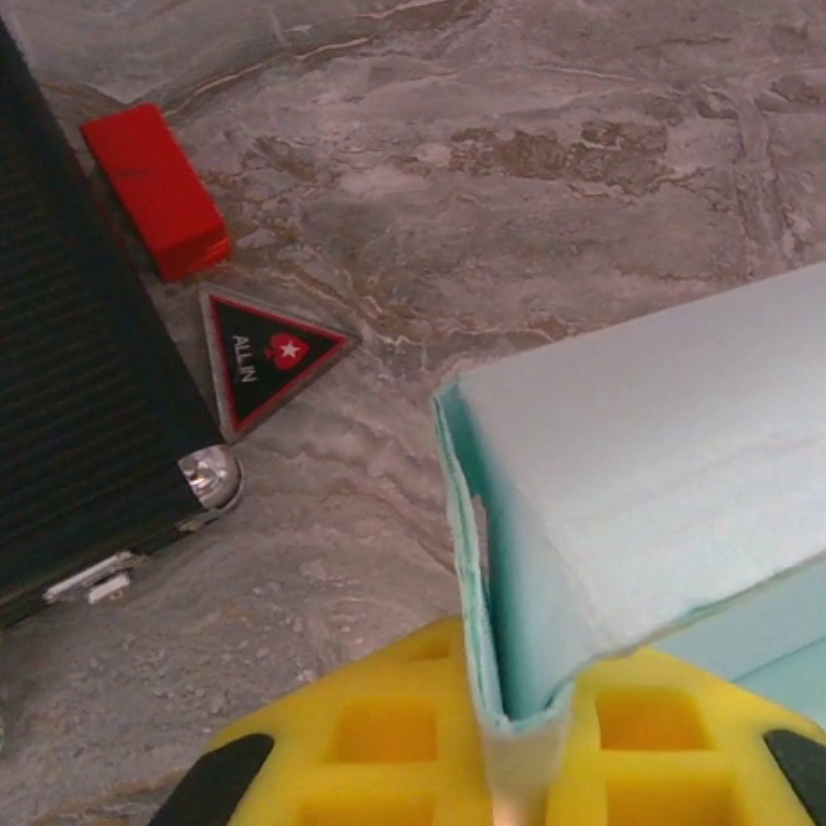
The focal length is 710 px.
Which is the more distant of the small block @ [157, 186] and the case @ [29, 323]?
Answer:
The small block
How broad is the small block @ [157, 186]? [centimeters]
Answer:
Roughly 3.1cm
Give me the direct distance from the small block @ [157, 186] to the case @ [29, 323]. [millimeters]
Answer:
Roughly 83mm
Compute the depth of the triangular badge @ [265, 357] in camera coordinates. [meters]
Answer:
Roughly 0.287m
